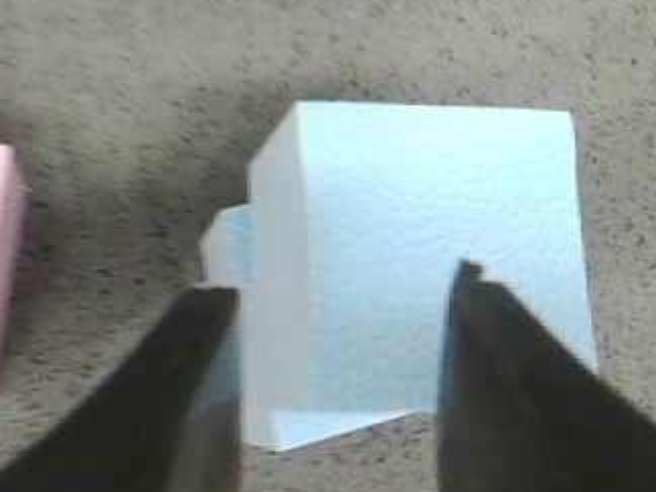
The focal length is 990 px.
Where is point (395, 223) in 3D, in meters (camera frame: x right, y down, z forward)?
(0.013, -0.004, 0.193)

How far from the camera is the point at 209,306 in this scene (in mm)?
111

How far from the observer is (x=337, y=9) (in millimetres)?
327

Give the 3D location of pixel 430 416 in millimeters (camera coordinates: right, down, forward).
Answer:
(32, 52, 315)

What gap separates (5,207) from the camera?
246 millimetres

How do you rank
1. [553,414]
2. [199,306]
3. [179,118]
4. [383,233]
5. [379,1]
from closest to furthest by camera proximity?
[553,414], [199,306], [383,233], [179,118], [379,1]

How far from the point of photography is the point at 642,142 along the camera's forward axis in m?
0.35

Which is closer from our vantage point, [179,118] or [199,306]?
[199,306]

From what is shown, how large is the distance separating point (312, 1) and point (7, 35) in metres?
0.10

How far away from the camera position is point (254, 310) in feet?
0.79

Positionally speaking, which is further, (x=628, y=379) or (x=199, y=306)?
(x=628, y=379)

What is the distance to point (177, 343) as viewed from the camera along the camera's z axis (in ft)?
0.34

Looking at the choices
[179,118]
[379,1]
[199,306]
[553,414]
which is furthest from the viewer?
[379,1]

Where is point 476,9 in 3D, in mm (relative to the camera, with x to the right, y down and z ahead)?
(52, -82, 339)

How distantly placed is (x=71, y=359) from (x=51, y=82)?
84 mm

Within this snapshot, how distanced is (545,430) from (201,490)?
0.03 metres

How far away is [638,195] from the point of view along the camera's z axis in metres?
0.34

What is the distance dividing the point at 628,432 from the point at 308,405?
0.11 metres

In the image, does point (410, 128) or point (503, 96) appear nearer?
point (410, 128)

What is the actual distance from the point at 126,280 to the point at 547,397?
0.22 m

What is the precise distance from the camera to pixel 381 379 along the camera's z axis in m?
0.19

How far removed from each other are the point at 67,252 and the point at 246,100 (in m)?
0.07

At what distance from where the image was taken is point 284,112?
31.9 cm
